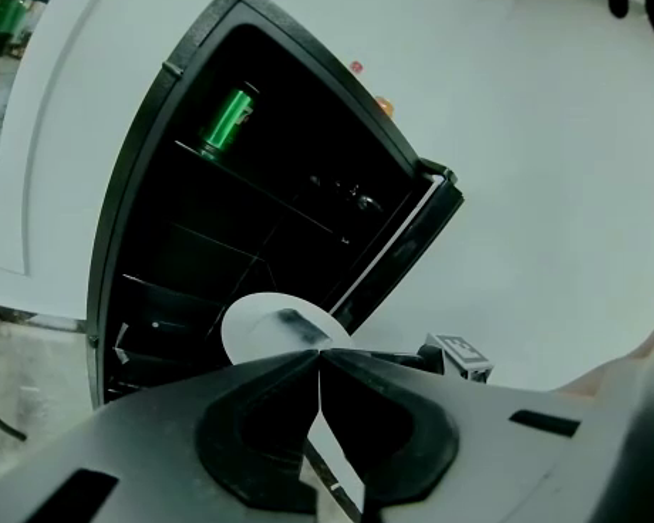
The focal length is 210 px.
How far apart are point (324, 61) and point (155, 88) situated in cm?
16.0

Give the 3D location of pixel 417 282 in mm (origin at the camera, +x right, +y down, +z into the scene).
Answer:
(268, 62, 615)

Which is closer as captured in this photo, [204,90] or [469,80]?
[204,90]

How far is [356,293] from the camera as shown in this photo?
34.2 cm

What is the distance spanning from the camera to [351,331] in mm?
353

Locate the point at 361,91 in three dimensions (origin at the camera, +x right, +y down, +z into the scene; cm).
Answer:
(4.1, -18.5, 19.5)

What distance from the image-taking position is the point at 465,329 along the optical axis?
0.528 m

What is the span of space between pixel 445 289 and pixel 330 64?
1.941 feet

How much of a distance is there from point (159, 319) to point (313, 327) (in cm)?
61.1

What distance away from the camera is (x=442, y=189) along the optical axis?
281 mm

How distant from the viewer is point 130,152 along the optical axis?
0.448 feet

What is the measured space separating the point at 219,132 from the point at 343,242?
0.263 metres

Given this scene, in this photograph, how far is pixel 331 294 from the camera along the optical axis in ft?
1.182

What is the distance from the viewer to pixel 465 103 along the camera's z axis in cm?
53.3

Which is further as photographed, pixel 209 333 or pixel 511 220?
pixel 209 333

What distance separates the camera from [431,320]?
581 mm

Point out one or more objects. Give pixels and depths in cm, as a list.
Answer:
- green can [231, 120]: 25.6 cm
- plate [267, 321]: 21.4 cm
